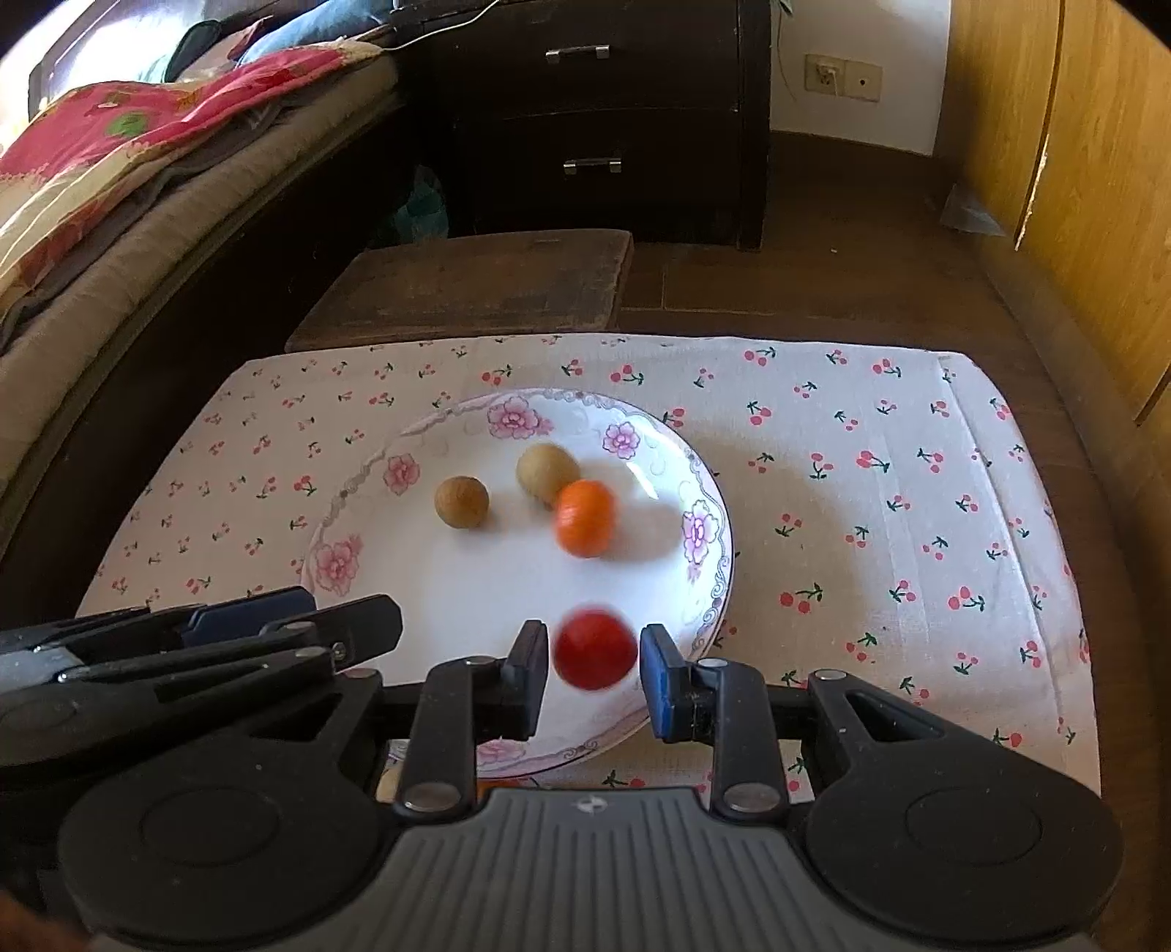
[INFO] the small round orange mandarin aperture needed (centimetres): 3
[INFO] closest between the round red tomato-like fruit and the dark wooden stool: round red tomato-like fruit
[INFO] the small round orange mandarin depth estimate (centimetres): 23
